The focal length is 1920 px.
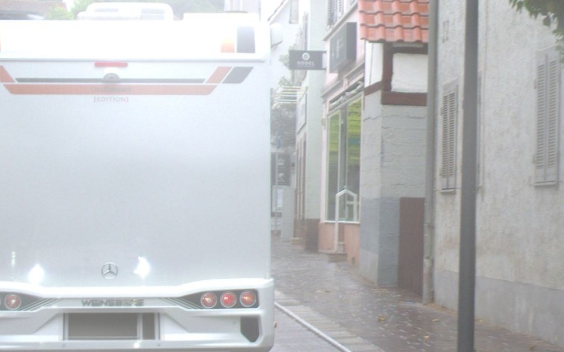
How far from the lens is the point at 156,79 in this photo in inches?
508

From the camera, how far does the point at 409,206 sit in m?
28.0

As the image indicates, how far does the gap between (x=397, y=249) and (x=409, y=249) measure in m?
0.20

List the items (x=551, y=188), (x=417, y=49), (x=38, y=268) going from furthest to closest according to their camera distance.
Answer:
(x=417, y=49), (x=551, y=188), (x=38, y=268)

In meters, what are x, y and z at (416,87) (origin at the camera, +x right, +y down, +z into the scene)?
(1.96, -1.29, 27.97)

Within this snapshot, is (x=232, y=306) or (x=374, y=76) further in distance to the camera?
(x=374, y=76)

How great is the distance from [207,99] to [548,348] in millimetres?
5644

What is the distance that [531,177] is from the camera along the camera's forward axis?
61.6 feet

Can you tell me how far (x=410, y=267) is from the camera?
2801 cm

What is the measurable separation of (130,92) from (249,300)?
1592 millimetres

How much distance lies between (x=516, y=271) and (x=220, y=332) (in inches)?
277

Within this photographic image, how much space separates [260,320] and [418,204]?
50.1 feet

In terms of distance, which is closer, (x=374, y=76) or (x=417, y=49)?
(x=417, y=49)

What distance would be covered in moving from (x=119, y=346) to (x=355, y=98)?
25739mm

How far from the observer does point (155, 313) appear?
42.0 feet

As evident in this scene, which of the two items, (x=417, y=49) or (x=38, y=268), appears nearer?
(x=38, y=268)

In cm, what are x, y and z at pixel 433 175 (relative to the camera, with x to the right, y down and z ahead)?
(221, -1, 2802)

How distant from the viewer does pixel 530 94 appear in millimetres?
18842

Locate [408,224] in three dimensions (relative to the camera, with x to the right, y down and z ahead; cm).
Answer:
(186, 70, 2801)

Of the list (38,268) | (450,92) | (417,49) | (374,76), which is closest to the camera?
(38,268)

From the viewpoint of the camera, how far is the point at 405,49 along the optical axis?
2789cm

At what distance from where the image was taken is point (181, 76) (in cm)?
1291

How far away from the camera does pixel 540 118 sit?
18.3 m
